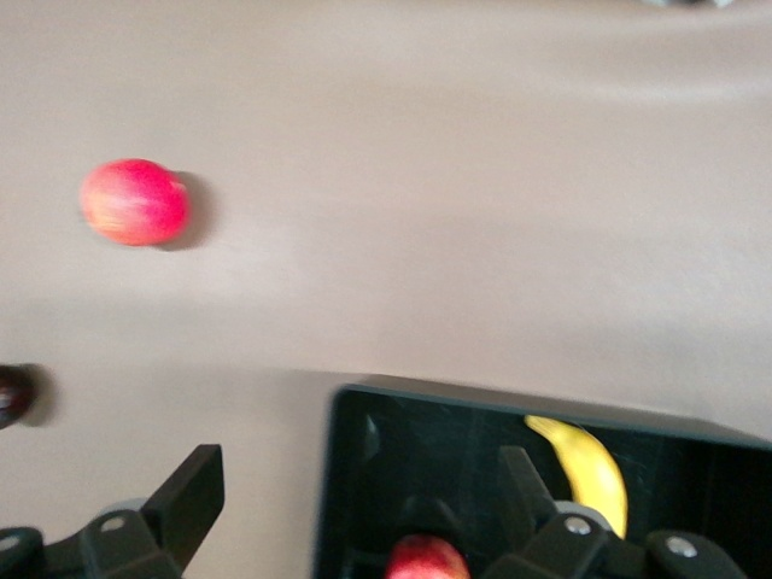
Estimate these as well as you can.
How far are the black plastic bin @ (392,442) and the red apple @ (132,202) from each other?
0.297 m
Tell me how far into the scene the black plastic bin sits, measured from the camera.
0.416 m
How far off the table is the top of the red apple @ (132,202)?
0.071 m
